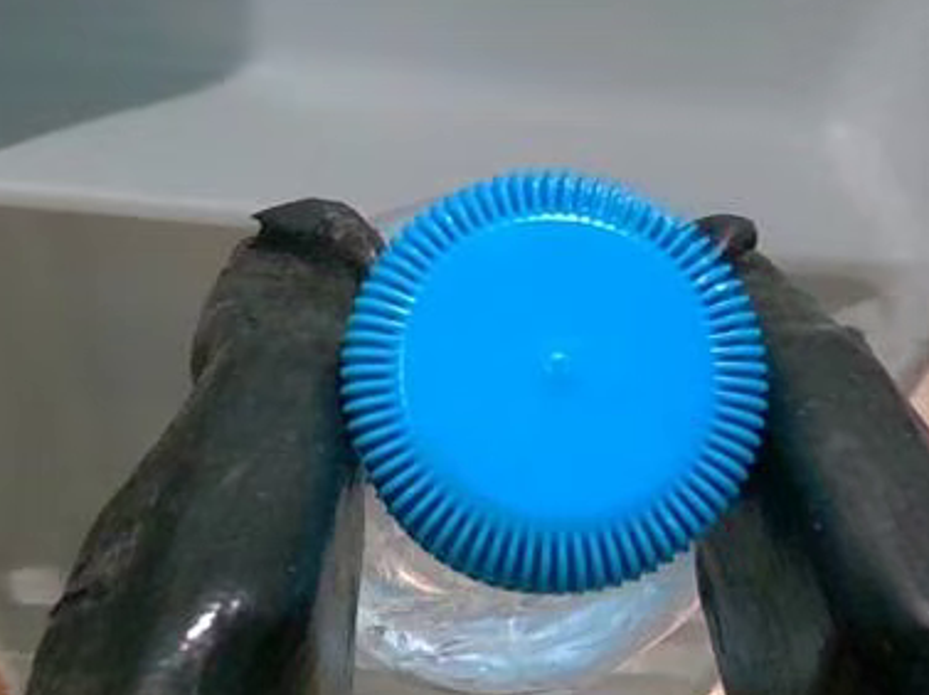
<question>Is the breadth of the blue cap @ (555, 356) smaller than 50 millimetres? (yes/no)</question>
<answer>yes</answer>
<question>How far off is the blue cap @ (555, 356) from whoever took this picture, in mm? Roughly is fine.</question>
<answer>72 millimetres</answer>
